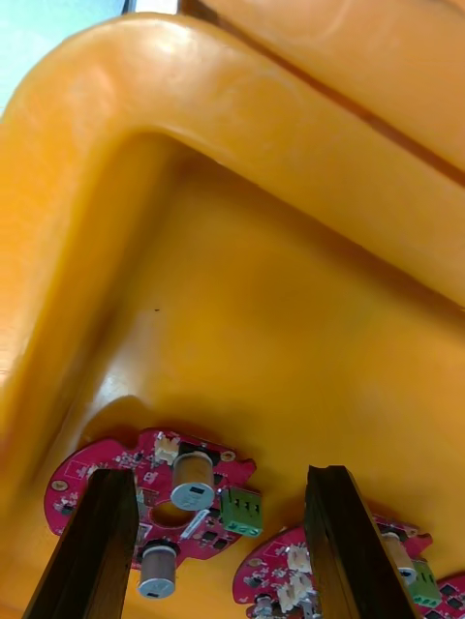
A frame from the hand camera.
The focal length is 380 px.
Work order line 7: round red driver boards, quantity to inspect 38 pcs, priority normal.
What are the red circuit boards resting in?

The red circuit boards are resting in an orange-yellow plastic bin.

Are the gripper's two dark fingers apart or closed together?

The two dark fingers are apart, with a gap between them.

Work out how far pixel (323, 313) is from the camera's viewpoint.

5.3 in.

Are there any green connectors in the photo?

Yes, there are green connectors in the photo.

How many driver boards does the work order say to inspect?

The work order says to inspect 38 pcs.

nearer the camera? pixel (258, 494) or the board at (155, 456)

The board at (155, 456).

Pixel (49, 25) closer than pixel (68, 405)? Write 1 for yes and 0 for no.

1

